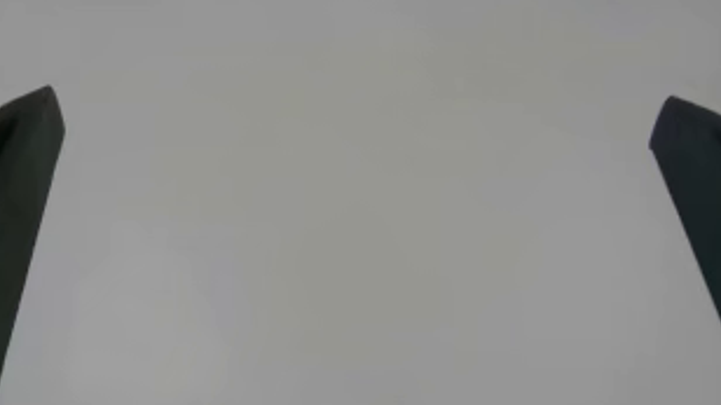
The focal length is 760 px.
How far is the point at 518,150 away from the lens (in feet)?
1.047

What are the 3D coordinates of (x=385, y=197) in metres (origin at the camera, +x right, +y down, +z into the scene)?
(0.009, -0.002, 0.304)

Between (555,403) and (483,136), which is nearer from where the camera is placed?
(555,403)

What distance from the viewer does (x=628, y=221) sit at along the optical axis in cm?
29.2

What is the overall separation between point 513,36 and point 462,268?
5.74 inches

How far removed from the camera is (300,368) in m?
0.254

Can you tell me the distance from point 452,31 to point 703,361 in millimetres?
193

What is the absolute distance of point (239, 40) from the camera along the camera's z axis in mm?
379

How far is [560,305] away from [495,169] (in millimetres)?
67

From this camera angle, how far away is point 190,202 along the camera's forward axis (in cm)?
30.4

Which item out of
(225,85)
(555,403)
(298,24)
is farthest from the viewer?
(298,24)

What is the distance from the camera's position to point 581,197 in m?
0.301

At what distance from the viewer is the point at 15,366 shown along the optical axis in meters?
0.255

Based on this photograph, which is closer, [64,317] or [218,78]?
[64,317]

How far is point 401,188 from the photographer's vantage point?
306mm

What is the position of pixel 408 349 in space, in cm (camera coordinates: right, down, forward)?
(1.5, 4.9, 25.8)

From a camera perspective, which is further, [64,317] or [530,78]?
[530,78]

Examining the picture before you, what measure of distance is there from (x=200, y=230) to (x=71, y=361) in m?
0.069

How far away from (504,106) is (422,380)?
140mm

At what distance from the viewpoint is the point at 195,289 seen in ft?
0.905

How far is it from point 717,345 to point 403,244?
0.352ft

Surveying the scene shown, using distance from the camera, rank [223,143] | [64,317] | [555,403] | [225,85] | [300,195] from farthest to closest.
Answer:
[225,85] > [223,143] > [300,195] > [64,317] > [555,403]

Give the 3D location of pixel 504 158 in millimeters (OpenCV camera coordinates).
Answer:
(58, -19, 316)
